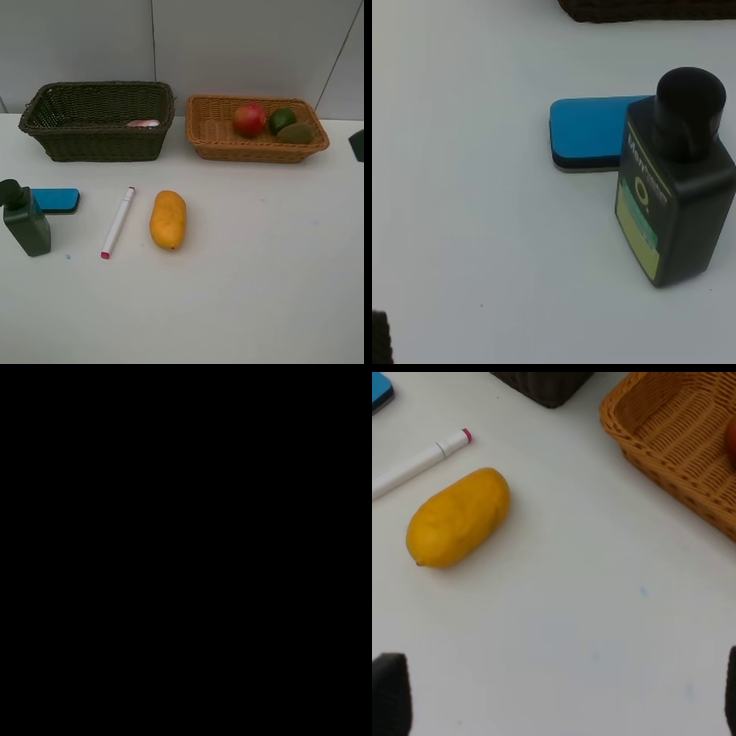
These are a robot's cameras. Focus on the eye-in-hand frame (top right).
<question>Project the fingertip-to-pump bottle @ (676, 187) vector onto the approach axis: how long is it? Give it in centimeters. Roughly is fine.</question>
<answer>19 cm</answer>
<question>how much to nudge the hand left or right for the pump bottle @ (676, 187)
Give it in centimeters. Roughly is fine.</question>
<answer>Right 4 cm</answer>
